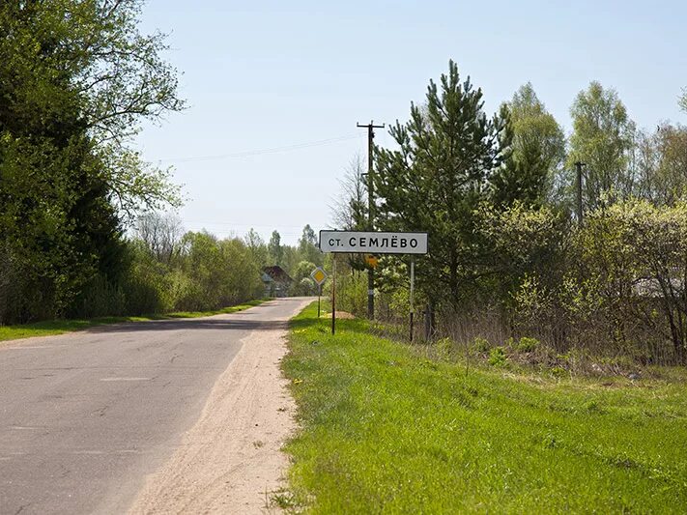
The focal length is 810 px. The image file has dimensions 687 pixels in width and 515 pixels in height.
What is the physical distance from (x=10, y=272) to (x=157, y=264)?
3251 centimetres

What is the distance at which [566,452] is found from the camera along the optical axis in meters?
9.62

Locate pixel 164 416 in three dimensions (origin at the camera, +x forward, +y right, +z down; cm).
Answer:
(1107, -245, 218)

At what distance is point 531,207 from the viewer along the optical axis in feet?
96.7

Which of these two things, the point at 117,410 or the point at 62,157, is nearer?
the point at 117,410

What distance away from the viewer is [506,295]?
96.8ft

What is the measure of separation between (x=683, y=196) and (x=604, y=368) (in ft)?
22.0

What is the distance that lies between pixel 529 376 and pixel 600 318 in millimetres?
5137

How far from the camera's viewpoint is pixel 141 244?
6699 cm

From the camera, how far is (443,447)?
8634 mm

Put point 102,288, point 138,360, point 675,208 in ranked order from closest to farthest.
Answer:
point 138,360 → point 675,208 → point 102,288

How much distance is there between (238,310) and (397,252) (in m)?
49.9

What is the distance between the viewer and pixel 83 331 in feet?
97.5

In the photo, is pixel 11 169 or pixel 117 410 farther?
pixel 11 169

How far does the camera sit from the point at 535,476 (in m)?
7.90

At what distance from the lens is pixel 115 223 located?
133ft

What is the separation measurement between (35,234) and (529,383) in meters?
21.7

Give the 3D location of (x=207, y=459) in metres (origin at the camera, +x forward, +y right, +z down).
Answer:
(8.51, -1.44, 2.13)

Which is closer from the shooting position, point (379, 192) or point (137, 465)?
point (137, 465)

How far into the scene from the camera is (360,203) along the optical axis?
117ft

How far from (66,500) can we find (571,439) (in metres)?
6.68

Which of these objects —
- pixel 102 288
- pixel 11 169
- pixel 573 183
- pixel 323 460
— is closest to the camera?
pixel 323 460

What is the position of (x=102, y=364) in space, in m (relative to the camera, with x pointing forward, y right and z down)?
(17.20, -5.11, 2.28)
